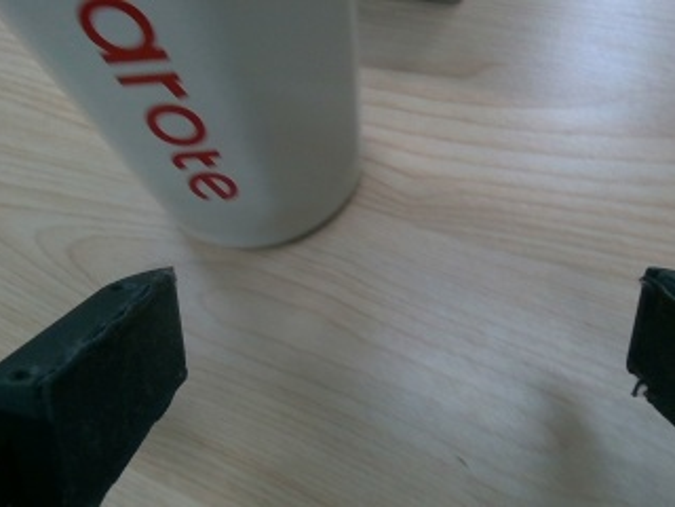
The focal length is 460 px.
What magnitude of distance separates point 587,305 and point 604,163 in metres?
0.054

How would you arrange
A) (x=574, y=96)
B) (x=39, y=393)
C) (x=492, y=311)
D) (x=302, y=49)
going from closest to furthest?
(x=39, y=393) < (x=302, y=49) < (x=492, y=311) < (x=574, y=96)

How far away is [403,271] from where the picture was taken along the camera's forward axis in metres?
0.136

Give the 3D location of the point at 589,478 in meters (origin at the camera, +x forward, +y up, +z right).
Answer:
(0.101, -0.052, 0.058)

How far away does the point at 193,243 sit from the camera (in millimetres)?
152

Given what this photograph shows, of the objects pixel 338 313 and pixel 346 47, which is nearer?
pixel 346 47

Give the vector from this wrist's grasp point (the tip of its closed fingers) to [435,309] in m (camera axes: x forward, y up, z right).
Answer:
(0.017, -0.009, 0.012)

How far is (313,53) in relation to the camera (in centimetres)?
9.5

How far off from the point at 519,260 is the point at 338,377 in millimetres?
63

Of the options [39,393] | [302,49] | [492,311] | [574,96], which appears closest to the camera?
[39,393]

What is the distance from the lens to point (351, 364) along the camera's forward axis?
0.123 meters

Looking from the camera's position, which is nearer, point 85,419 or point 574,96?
point 85,419

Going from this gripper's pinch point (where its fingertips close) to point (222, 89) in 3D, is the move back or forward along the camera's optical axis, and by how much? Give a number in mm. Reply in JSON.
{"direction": "back", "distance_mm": 21}

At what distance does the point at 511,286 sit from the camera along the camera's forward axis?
0.423ft

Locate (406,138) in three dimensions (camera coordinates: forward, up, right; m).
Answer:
(0.165, 0.042, 0.025)

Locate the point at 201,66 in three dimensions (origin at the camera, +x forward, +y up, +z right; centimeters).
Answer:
(8.5, 3.4, -2.5)

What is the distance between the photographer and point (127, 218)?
0.162 metres

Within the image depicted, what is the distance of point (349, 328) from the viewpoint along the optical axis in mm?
129

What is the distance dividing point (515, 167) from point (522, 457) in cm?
9.1

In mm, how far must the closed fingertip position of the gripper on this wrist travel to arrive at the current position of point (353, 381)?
31

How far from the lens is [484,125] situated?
16.3cm

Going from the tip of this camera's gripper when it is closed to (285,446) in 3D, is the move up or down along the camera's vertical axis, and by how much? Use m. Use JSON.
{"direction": "down", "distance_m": 0.042}

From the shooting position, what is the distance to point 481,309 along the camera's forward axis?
126 millimetres

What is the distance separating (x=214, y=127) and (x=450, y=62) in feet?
0.403

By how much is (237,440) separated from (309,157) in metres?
0.074

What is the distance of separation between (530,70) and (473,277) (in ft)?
0.318

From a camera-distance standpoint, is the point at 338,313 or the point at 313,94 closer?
the point at 313,94
